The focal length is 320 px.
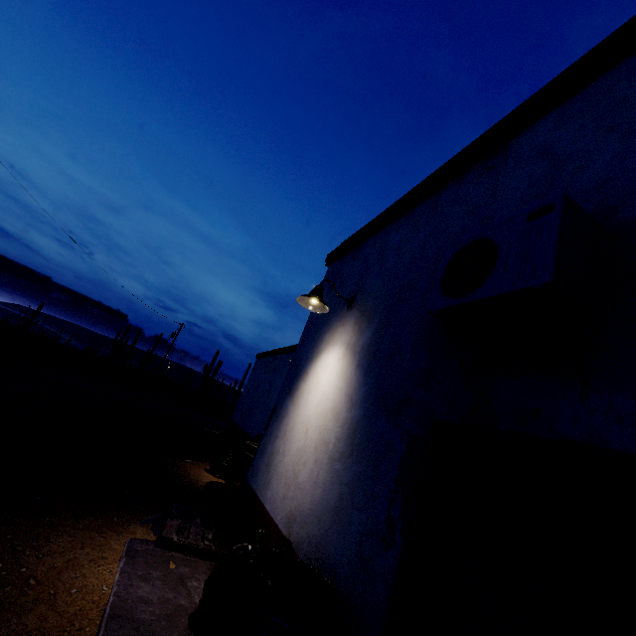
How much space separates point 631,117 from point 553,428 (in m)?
1.93

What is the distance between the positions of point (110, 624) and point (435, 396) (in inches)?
119

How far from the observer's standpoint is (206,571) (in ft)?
11.8

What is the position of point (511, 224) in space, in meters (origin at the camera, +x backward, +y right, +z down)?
(-1.79, 1.09, -0.53)

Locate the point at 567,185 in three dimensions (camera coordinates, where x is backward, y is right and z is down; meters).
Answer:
(-2.10, 1.65, -0.88)

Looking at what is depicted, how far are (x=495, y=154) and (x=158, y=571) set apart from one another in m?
5.32

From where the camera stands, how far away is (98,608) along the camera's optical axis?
8.43 feet

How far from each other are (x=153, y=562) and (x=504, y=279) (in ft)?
14.1

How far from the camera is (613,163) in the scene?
1883 mm

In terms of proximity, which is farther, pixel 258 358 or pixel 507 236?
pixel 258 358

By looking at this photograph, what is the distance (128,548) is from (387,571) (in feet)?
10.1

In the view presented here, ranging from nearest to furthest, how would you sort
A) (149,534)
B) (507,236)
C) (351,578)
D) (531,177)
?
(507,236)
(351,578)
(531,177)
(149,534)

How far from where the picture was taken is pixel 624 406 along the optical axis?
1.34 meters

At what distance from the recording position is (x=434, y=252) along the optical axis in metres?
3.15

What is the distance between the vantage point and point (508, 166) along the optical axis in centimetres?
274

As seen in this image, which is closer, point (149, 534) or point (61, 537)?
point (61, 537)

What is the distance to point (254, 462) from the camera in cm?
498

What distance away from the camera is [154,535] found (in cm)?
397

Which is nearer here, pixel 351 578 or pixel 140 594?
pixel 351 578

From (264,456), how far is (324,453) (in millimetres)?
1800

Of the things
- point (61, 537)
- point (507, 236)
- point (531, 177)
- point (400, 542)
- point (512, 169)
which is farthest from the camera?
point (61, 537)

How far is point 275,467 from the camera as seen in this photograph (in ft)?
13.8

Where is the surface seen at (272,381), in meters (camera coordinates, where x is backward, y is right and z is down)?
(-12.02, -1.71, 2.38)
